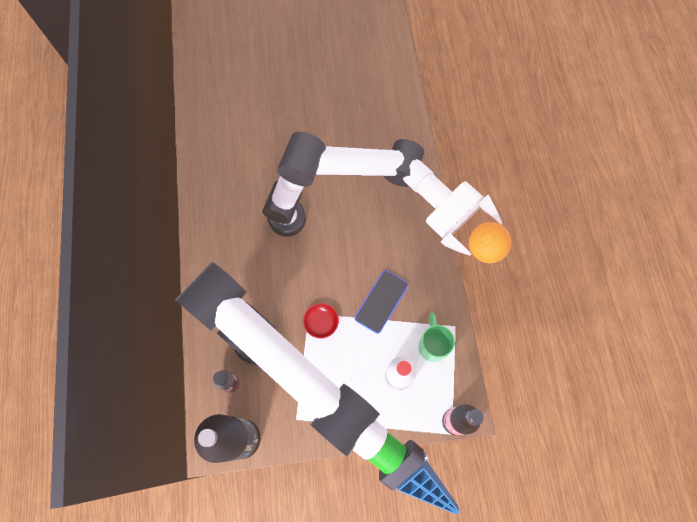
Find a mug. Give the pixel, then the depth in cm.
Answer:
[436,342], 131.1 cm

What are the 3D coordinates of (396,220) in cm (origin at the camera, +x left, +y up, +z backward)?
(-12.6, 10.6, -141.8)

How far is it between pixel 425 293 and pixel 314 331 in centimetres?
29.3

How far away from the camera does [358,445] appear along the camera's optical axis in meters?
0.917

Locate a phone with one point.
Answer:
(381, 302)

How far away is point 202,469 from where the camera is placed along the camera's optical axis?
4.035ft

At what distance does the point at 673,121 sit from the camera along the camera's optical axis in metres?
2.237

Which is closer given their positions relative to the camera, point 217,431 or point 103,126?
point 217,431

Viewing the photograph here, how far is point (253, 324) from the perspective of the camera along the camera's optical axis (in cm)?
92.6

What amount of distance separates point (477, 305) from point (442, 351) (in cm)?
74.1

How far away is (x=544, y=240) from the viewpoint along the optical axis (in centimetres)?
207.7

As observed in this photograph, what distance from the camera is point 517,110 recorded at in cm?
226.1

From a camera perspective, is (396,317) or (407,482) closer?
(407,482)

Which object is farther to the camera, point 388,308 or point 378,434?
point 388,308

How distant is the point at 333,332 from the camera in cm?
130.8

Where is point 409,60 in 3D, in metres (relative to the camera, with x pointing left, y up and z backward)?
(-0.176, 0.583, -1.578)

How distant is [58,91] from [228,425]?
194.4 cm

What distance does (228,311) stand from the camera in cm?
92.2

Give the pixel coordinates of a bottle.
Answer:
[400, 373]

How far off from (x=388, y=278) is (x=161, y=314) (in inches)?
24.22
